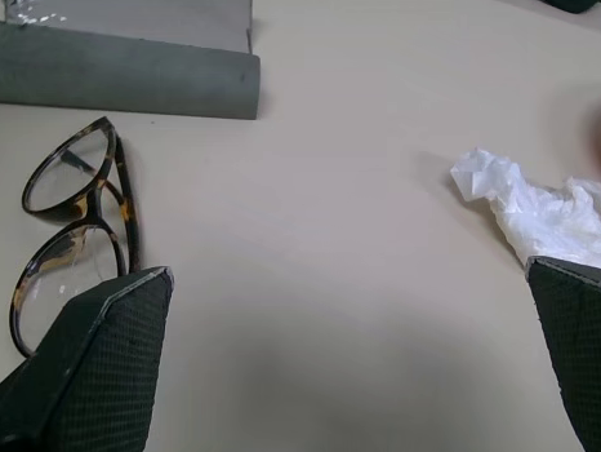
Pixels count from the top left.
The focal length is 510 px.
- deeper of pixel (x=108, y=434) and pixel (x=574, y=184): Pixel (x=574, y=184).
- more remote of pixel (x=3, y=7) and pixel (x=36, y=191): Pixel (x=3, y=7).
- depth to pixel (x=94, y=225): 20.5 cm.
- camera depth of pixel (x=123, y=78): 26.8 cm.
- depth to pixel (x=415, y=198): 26.3 cm.
